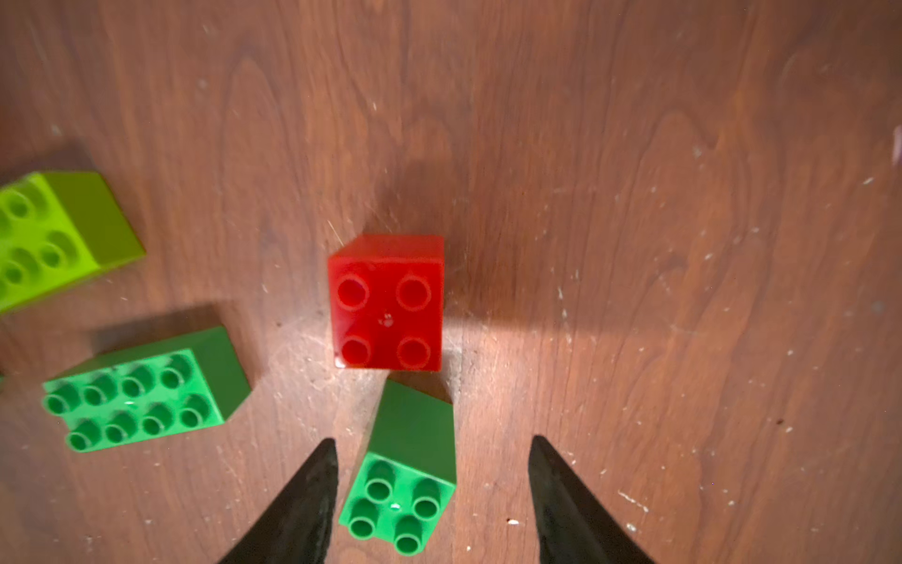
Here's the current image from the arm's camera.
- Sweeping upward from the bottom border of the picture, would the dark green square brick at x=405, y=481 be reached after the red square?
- no
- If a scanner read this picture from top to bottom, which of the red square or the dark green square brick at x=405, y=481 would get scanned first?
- the red square
